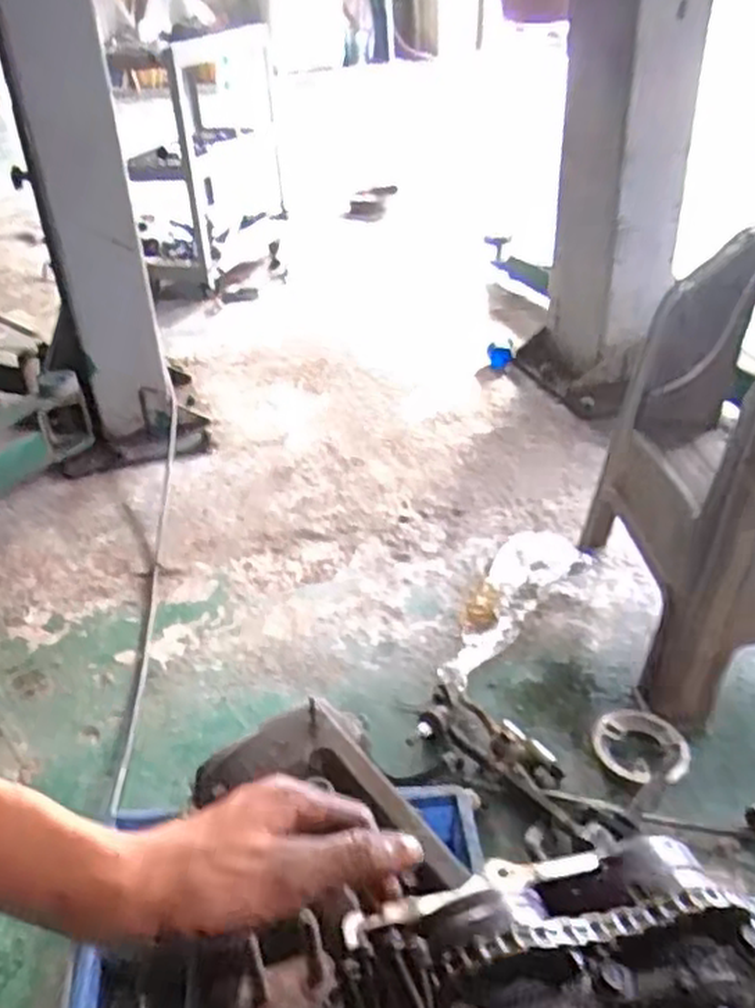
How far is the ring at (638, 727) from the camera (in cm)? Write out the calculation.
Edges: (590, 747), (690, 747)
Physical span ≈ 13.8 cm
Span in the image = 690 − 590 = 100 px
Focal length ≈ 830 px
Depth = focal length × physical span ÷ span in the image = 830 × 13.8 ÷ 100 = 114.5 cm
